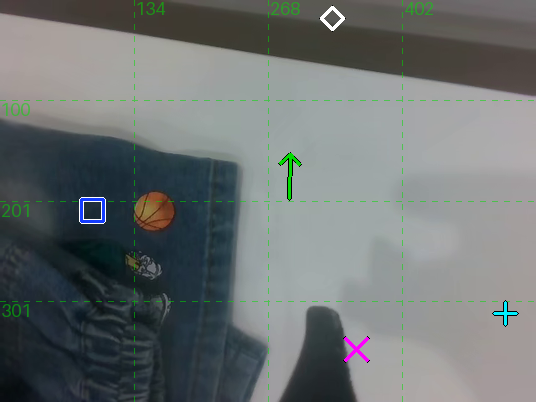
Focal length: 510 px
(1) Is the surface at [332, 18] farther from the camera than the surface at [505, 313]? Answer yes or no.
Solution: Yes.
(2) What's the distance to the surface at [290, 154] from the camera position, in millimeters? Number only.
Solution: 376
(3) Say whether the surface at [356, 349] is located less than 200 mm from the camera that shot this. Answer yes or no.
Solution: No.
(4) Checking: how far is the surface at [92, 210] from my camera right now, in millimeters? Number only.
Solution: 372
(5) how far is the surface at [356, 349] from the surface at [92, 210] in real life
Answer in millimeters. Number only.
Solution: 213
